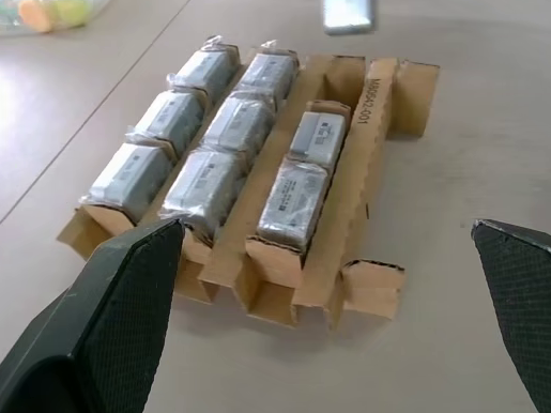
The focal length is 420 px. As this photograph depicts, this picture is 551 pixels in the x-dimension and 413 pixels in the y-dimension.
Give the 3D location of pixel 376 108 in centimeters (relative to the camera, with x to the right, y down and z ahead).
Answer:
(5.7, -5.5, 23.6)

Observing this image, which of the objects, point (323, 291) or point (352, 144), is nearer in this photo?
point (323, 291)

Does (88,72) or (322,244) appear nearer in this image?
(322,244)

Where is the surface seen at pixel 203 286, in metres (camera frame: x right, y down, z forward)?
(-0.033, 0.037, 0.199)

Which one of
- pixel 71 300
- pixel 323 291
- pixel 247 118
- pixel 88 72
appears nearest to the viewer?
pixel 71 300

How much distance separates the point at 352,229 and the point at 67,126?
0.227 metres

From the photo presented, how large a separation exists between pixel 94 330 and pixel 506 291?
79mm

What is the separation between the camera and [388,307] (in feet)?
0.618

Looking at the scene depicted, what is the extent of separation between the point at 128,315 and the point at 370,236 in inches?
6.67

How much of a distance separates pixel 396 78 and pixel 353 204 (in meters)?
0.101

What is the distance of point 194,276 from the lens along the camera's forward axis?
21.7 centimetres

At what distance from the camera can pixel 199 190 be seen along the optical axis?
7.93 inches

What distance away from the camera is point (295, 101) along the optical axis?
0.817ft

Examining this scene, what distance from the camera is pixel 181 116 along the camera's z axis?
241mm

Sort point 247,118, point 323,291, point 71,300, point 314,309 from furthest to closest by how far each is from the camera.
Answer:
1. point 247,118
2. point 314,309
3. point 323,291
4. point 71,300

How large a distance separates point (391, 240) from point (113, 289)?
6.90 inches

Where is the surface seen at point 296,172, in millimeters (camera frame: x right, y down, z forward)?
(10, -16, 201)

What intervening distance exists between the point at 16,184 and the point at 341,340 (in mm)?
224

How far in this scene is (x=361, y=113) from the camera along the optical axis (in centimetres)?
23.8

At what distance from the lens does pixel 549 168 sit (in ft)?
0.778

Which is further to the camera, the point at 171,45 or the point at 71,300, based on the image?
the point at 171,45

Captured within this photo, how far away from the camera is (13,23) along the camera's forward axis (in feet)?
1.226

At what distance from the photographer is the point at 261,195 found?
20.8 cm
